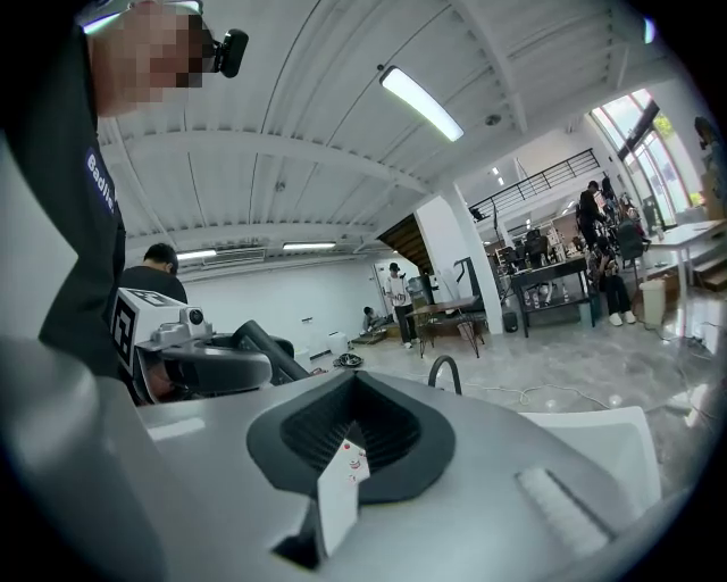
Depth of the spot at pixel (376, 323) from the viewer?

Close to 5.0 m.

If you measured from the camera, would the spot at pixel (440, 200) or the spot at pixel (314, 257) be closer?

The spot at pixel (440, 200) is nearer the lens.

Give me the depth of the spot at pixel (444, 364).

The camera is 2.1 m from the spot at pixel (444, 364).

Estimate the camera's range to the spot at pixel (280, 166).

Looks like 1.7 m.

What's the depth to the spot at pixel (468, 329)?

Around 2.5 m.

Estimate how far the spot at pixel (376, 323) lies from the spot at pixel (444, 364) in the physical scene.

Somewhere around 3.0 m.

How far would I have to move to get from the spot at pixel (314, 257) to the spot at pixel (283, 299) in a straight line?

About 1.4 m.

